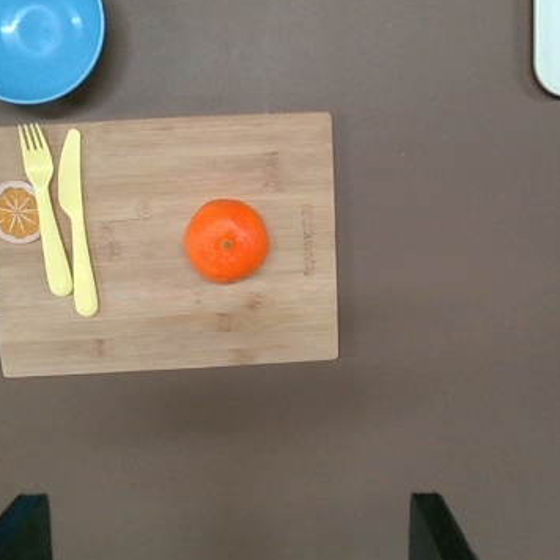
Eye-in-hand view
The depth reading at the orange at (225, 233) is 52 centimeters.
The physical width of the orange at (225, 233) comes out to 7 centimeters.
